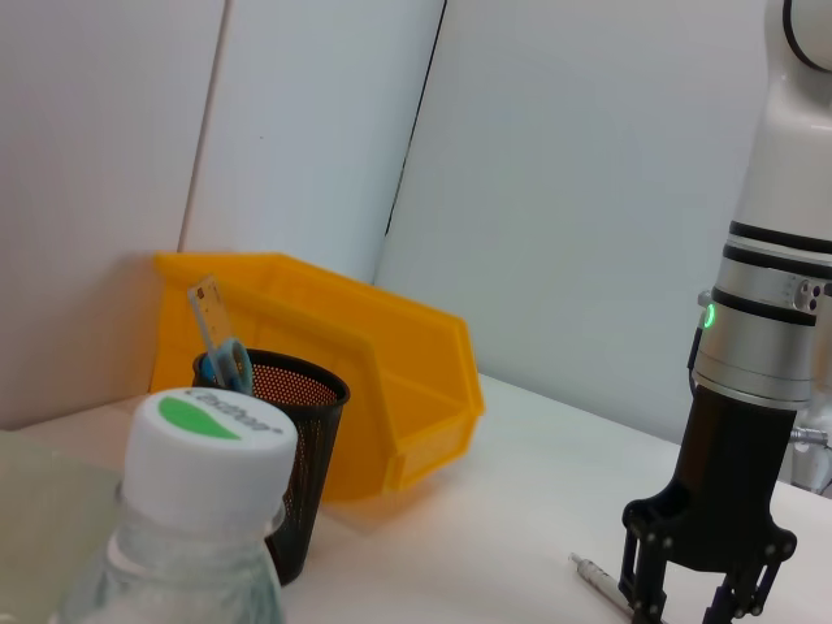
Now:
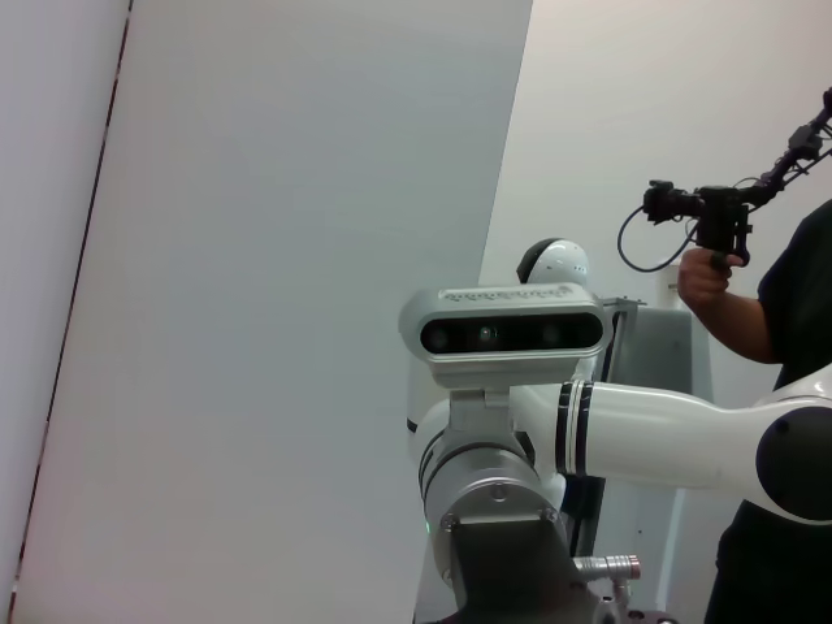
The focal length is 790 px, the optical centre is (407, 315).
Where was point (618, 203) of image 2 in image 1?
out of view
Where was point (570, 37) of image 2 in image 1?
out of view
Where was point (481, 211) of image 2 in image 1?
out of view
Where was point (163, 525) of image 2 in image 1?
[488, 265]
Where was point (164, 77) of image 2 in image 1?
out of view
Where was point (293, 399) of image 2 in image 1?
[614, 162]
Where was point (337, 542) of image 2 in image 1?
[640, 297]
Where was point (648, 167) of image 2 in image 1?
out of view
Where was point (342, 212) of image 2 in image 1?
out of view
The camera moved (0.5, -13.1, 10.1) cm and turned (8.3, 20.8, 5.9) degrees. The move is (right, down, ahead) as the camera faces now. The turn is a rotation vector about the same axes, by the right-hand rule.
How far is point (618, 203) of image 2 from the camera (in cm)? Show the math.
Match in image 1: out of view, so can't triangulate
Estimated depth ≈ 263.9 cm
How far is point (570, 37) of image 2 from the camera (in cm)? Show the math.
Match in image 1: out of view, so can't triangulate
Estimated depth ≈ 259.6 cm
